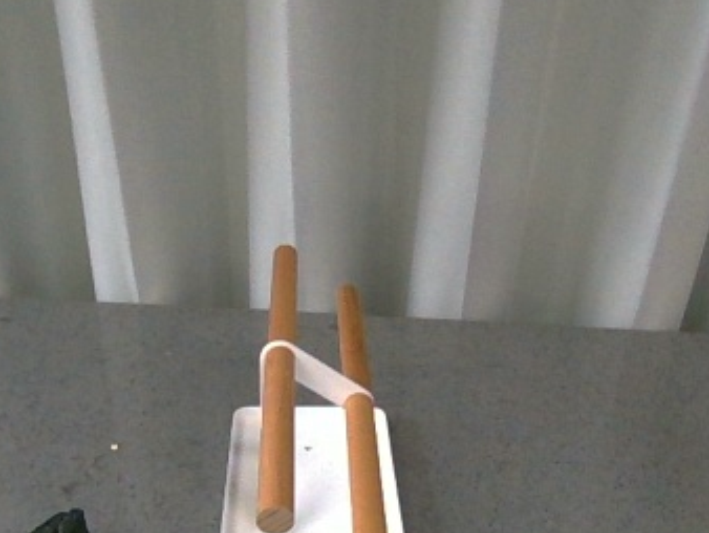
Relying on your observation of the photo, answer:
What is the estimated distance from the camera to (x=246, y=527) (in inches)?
19.07

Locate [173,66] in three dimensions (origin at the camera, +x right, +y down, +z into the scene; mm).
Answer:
(-141, -153, 672)

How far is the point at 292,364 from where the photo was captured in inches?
16.07

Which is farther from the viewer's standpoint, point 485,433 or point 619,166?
point 619,166

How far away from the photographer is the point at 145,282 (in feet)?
2.384

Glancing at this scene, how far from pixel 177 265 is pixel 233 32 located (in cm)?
20.4

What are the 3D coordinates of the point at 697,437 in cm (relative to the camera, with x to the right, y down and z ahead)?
(25.0, 12.5, 60.0)

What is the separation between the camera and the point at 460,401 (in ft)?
2.051

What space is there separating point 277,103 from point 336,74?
49mm

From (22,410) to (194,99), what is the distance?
0.279m

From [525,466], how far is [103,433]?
0.289 m

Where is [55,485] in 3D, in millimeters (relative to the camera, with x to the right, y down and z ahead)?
(-189, 139, 515)

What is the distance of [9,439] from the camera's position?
1.825 feet

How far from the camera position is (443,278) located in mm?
727

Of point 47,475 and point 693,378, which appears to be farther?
point 693,378

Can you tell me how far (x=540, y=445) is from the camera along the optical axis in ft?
1.900

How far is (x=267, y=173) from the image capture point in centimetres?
68.5

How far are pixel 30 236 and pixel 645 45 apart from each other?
1.760 feet

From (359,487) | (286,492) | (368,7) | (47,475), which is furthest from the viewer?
(368,7)

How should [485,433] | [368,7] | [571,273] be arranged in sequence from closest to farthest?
[485,433]
[368,7]
[571,273]

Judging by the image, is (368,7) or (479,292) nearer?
(368,7)

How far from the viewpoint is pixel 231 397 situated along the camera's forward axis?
24.19 inches

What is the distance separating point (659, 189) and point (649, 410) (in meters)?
0.180
